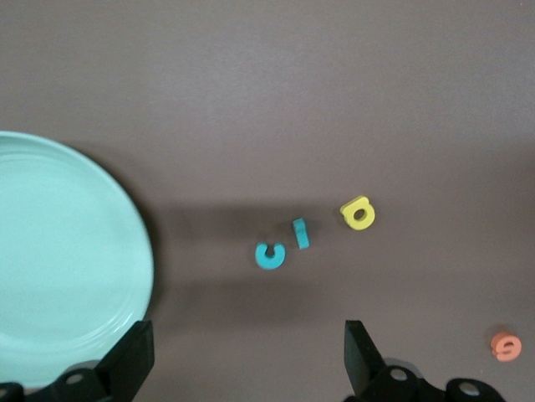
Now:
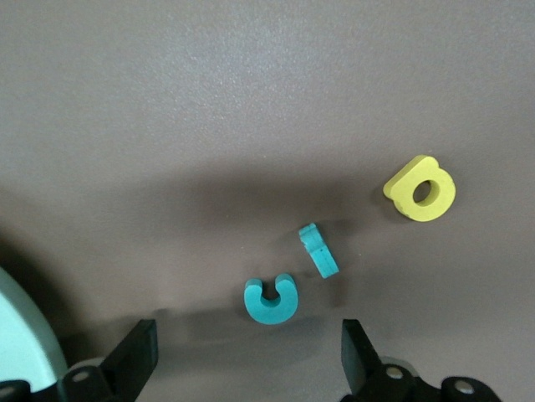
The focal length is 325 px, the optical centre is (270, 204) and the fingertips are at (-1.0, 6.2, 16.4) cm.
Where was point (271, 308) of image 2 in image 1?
[269, 259]
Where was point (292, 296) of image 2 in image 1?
[281, 255]
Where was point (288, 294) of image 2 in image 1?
[280, 253]
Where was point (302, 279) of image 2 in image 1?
[288, 246]
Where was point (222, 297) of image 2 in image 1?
[242, 250]
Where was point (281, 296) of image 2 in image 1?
[275, 254]
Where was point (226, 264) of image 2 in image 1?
[249, 231]
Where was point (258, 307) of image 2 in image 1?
[262, 258]
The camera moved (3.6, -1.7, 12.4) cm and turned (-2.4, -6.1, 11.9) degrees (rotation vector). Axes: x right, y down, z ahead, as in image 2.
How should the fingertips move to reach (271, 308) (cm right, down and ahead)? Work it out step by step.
Match in image 1: (269, 259)
Lens distortion: small
With the camera's turn undone = (269, 259) rotated by (2.4, 6.1, -11.9) degrees = (313, 241)
Disparity in y = 241 - 308 = -67 px
Pixels from centre = 241 - 204 = 37 px
Depth = (focal length × move down - pixels from centre × move ahead) / disparity = (325 × (-1.7) - 37 × 12.4) / (-67) = (-552.5 - 458.8) / (-67) = -1011.3 / (-67) = 15.1 cm
Right of the camera = (x - centre x) × depth / focal length = (271 - 270) × 15.1 / 325 = 0.0 cm
Down from the camera = (y - centre y) × depth / focal length = (308 - 204) × 15.1 / 325 = 4.8 cm
Offset = (right, down, depth) - fingertips = (0.0, 4.8, 15.1) - (-1.0, 6.2, 16.4) = (1.0, -1.4, -1.3) cm
Between the fingers? maybe
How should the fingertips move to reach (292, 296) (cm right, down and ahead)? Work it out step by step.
Match in image 1: (281, 255)
Lens distortion: small
With the camera's turn undone = (281, 255) rotated by (2.4, 6.1, -11.9) degrees = (324, 235)
Disparity in y = 235 - 296 = -61 px
Pixels from centre = 235 - 204 = 31 px
Depth = (focal length × move down - pixels from centre × move ahead) / disparity = (325 × (-1.7) - 31 × 12.4) / (-61) = (-552.5 - 384.4) / (-61) = -936.9 / (-61) = 15.4 cm
Right of the camera = (x - centre x) × depth / focal length = (292 - 270) × 15.4 / 325 = 1.0 cm
Down from the camera = (y - centre y) × depth / focal length = (296 - 204) × 15.4 / 325 = 4.4 cm
Offset = (right, down, depth) - fingertips = (1.0, 4.4, 15.4) - (-1.0, 6.2, 16.4) = (2.0, -1.8, -1.0) cm
Between the fingers? no
